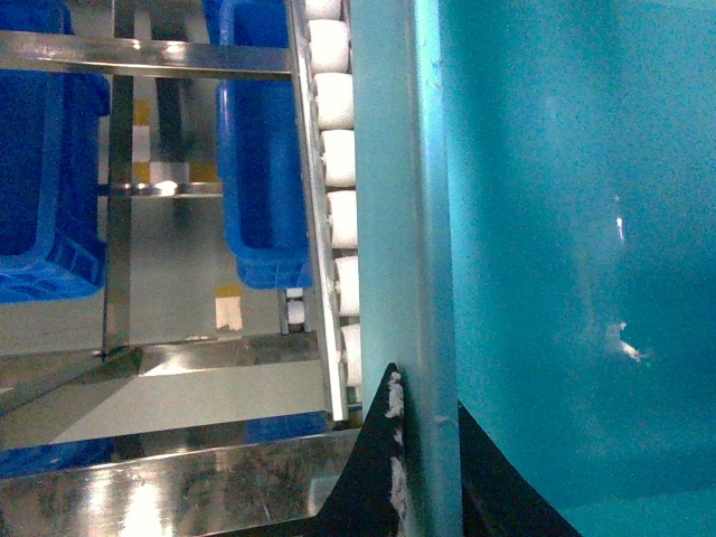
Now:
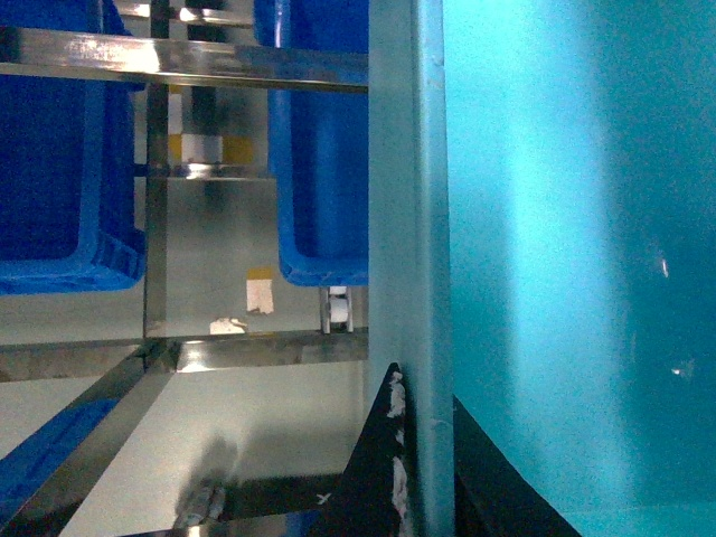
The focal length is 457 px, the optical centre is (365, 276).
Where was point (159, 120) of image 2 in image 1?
[120, 143]
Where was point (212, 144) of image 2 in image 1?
[179, 170]
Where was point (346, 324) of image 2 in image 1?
[303, 325]
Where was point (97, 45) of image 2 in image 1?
[36, 41]
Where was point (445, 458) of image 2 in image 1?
on the gripper
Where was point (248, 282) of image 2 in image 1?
[217, 300]
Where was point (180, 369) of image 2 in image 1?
[143, 373]
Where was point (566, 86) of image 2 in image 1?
hidden
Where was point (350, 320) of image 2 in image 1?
[307, 321]
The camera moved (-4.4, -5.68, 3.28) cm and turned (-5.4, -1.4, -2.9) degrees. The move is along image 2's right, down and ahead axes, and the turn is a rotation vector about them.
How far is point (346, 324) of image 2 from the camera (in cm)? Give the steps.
In image 1: (303, 325)
Lens distortion: small
With the camera's turn undone = (303, 325) rotated by (5.4, 1.4, 2.9) degrees = (313, 279)
Shift in y = 279 - 324 = -45 px
Pixels from centre = 279 - 276 = 3 px
Depth = (focal length * move down - pixels from centre * move ahead) / shift = (457 * (-5.68) - 3 * 3.28) / (-45) = (-2595.76 - 9.84) / (-45) = -2605.6 / (-45) = 57.9 cm
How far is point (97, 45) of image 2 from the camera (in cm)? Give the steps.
In image 1: (36, 41)
Lens distortion: small
With the camera's turn undone = (36, 41) rotated by (5.4, 1.4, 2.9) degrees = (48, -29)
Shift in y = -29 - 45 = -74 px
Pixels from centre = -29 - 276 = -305 px
Depth = (focal length * move down - pixels from centre * move ahead) / shift = (457 * (-5.68) - (-305) * 3.28) / (-74) = (-2595.76 - (-1000.4)) / (-74) = -1595.36 / (-74) = 21.6 cm
